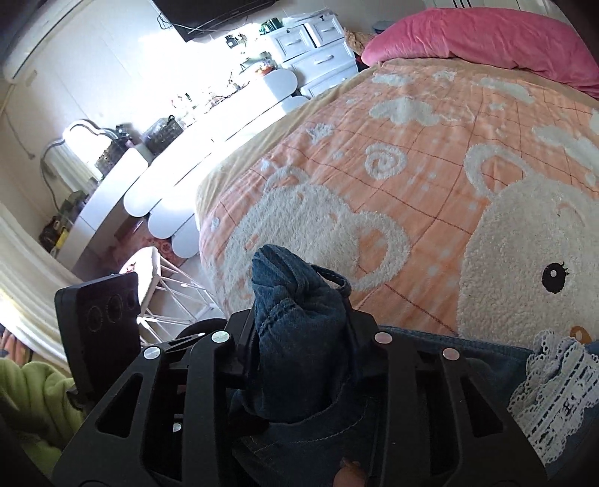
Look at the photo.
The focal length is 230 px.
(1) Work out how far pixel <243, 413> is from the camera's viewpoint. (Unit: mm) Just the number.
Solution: 91
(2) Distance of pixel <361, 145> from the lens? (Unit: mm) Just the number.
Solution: 313
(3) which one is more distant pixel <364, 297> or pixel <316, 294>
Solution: pixel <364, 297>
